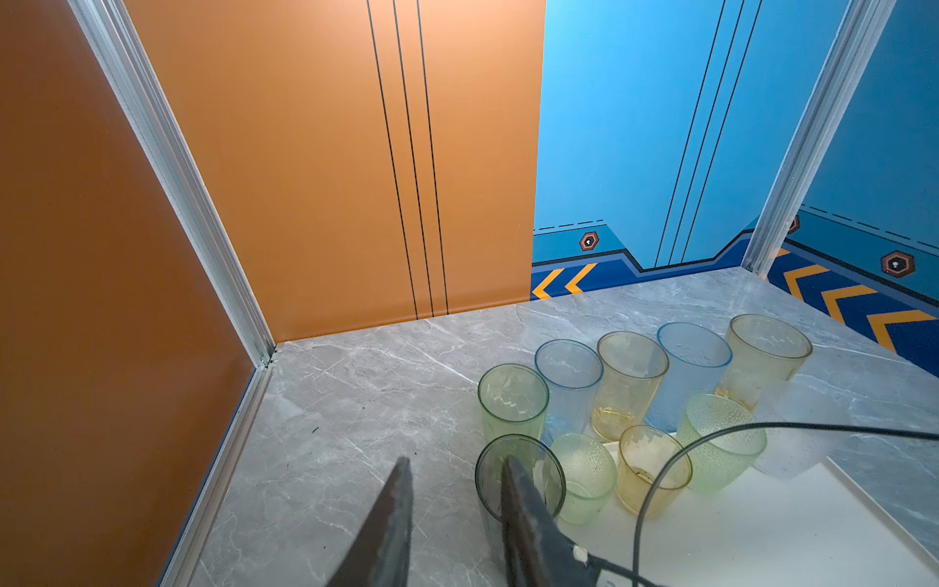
In this image, is the green dimpled tumbler at x=513, y=388 narrower than 1 inch? no
Range to the green dimpled tumbler at x=513, y=388 in inches? Roughly is fine. That's 17 inches.
Estimate the distance from the camera to the tray. Give it in inches. Roughly is fine. That's 15 inches.
